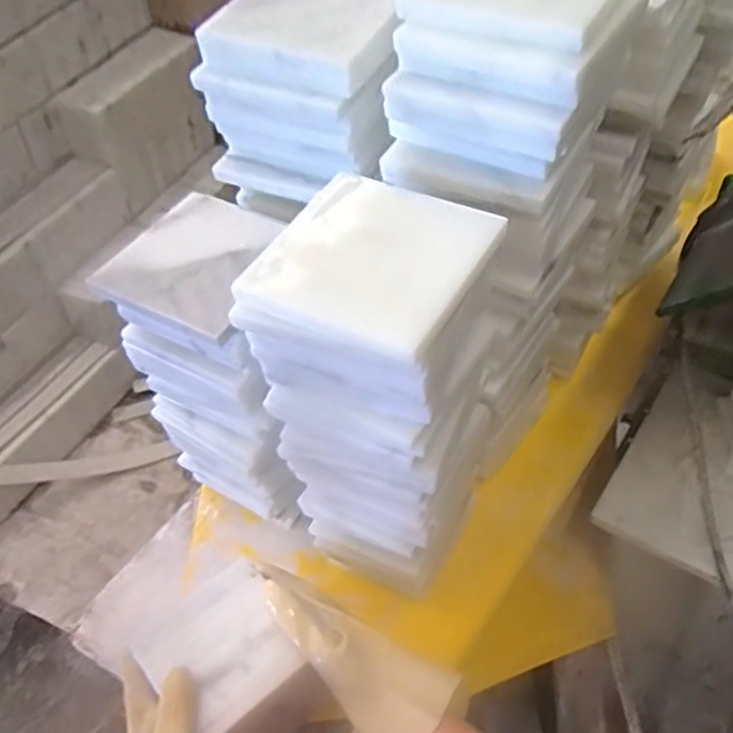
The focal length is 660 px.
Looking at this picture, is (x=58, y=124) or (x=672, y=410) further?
(x=58, y=124)

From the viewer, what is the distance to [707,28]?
0.49 metres

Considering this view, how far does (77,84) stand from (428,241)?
1.39m

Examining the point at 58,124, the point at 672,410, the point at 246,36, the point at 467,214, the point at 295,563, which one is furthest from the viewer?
the point at 58,124

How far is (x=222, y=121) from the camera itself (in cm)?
47.5

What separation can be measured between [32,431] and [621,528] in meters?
1.13

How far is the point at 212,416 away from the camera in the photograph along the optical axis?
0.49 m

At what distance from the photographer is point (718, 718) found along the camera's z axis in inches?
41.49

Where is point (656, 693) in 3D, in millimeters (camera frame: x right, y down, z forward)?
(559, 629, 1112)

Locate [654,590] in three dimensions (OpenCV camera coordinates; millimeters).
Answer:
(565, 436, 1165)

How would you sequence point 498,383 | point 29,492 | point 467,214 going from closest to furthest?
point 467,214
point 498,383
point 29,492

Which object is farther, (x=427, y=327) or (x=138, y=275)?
(x=138, y=275)

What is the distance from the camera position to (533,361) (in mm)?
554

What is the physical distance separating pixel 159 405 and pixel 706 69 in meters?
0.49

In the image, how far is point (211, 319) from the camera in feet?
1.34

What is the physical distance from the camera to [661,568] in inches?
45.99

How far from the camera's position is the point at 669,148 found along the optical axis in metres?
0.59

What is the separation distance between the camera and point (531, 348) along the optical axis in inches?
20.87

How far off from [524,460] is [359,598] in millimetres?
205

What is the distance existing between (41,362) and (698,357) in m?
1.24

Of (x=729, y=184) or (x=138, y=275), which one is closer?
(x=138, y=275)

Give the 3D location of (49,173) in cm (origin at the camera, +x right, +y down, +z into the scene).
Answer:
(-60.7, -35.4, 149.4)

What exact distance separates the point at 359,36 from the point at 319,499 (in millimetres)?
296
